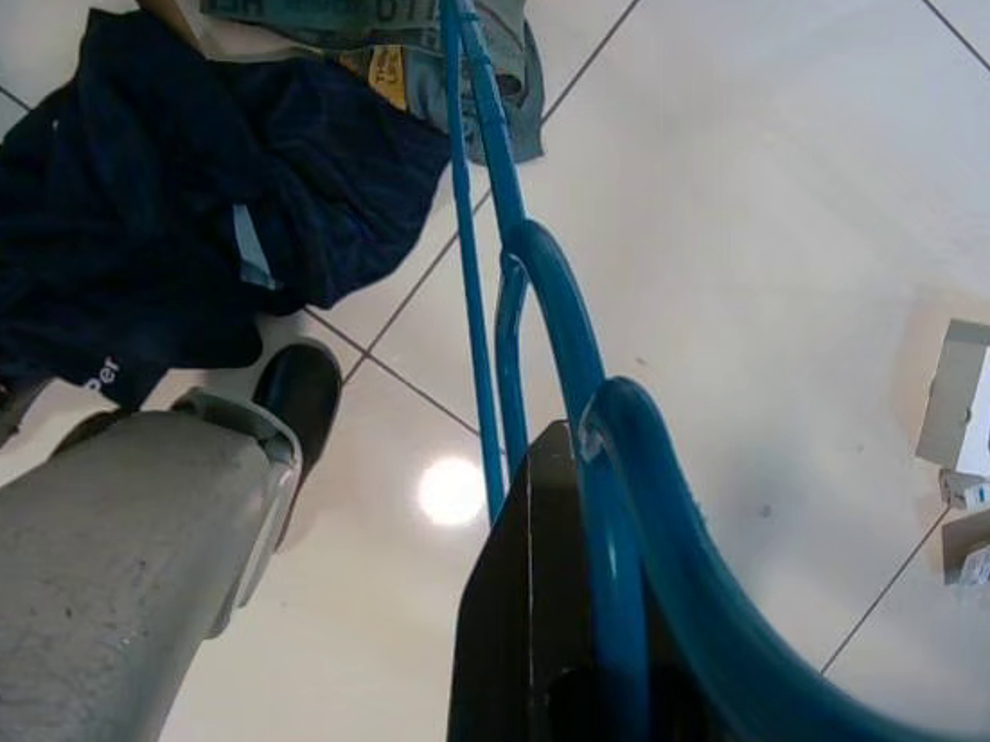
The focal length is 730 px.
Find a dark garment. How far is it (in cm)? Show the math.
Position in the image: (178, 196)
Opposite edges: (142, 398), (232, 65)
Size in the image = sqrt((232 - 142)**2 + (398 - 65)**2) = 345 px
Physical size ~ 27.5 cm
Distance from the camera = focal length * physical size / size in the image = 730 * 27.5 / 345 = 58.2 cm
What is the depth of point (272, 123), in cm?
56.0
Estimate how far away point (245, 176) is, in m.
0.54
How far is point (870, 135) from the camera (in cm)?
68.7
